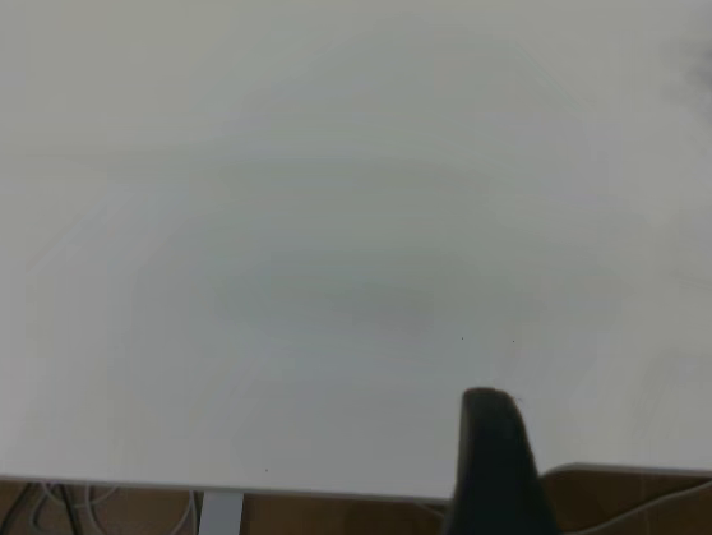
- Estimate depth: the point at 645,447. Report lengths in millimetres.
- Somewhere near 465 millimetres.
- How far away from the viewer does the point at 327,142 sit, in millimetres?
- Close to 557 millimetres.
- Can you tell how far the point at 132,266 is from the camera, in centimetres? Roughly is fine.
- Around 52 centimetres.
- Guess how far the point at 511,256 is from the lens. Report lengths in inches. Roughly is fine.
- Depth: 20 inches.
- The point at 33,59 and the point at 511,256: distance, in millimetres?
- They're about 379 millimetres apart.
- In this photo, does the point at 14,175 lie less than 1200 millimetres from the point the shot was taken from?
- Yes
